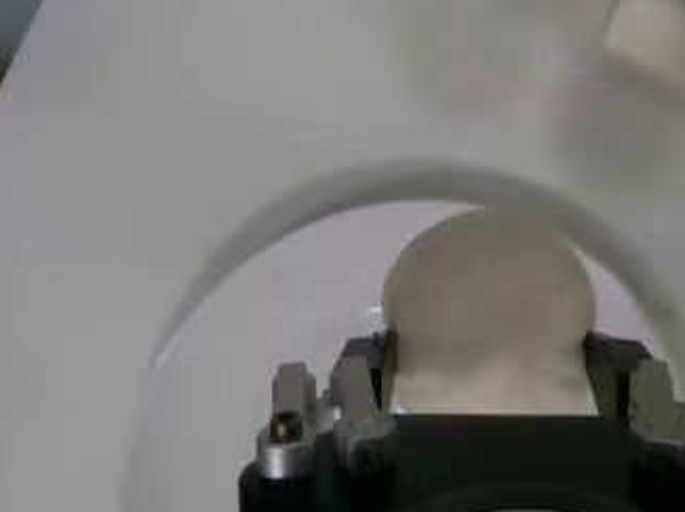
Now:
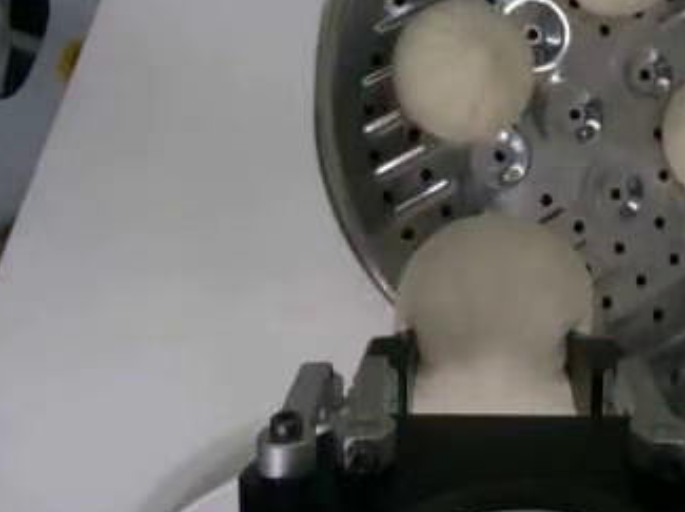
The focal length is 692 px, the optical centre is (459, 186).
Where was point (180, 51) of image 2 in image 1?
out of view
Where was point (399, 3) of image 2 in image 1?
out of view
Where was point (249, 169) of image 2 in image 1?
out of view
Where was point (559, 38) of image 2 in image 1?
out of view
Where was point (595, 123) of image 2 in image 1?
out of view
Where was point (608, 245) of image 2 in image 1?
out of view
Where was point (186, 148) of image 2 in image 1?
out of view
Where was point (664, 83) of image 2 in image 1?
out of view
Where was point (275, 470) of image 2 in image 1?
on the gripper
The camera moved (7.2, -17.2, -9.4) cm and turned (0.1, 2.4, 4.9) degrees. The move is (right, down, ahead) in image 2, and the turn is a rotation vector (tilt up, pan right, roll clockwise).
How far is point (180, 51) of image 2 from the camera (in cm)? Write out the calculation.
In image 1: out of view, so can't triangulate
Estimated depth ≈ 50.2 cm
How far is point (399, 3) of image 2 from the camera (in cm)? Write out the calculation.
In image 1: out of view, so can't triangulate
Estimated depth ≈ 38.8 cm
